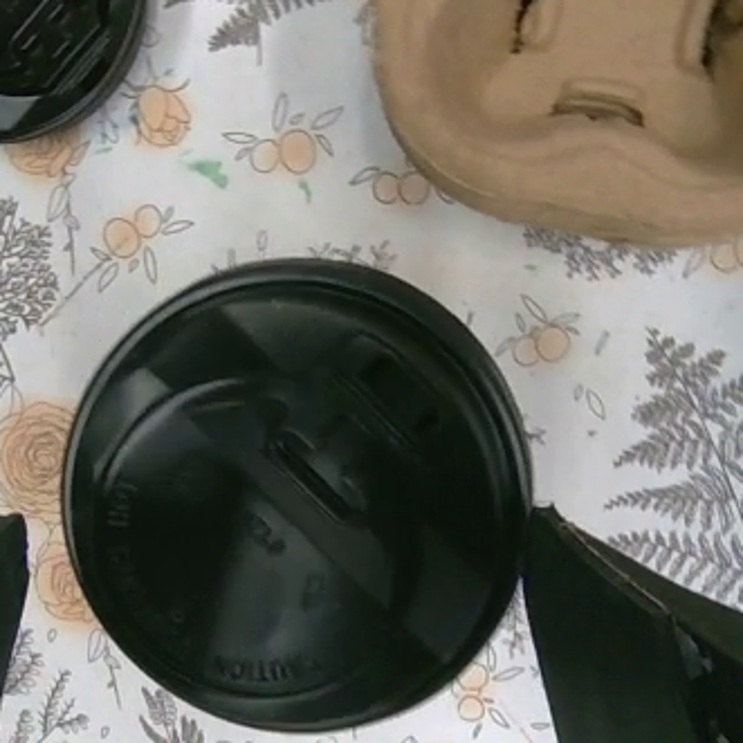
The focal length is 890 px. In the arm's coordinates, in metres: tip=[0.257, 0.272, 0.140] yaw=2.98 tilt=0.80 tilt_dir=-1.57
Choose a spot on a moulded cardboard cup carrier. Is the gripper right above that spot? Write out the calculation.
Moulded cardboard cup carrier: at (652, 59)
Spot straight below the gripper: (278, 529)
Gap right in the picture ≈ 0.078 m
Gap up in the picture ≈ 0.102 m
Picture right, in the arm's axes = (cos(yaw), sin(yaw)) = (cos(2.98), sin(2.98)) = (-0.987, 0.161)
Picture up, in the arm's axes = (-sin(yaw), cos(yaw)) = (-0.161, -0.987)
Move = gap right × picture right + gap up × picture up = 0.078 × (-0.987, 0.161) + 0.102 × (-0.161, -0.987) = (-0.093, -0.088) m
Goal = tip + move = (0.257, 0.272) + (-0.093, -0.088) = (0.164, 0.184) m
Distance to move = √((-0.093)² + (-0.088)²) = 0.128 m
Lined up (within 0.02 m)? 0.128 ≥ 0.02, so no
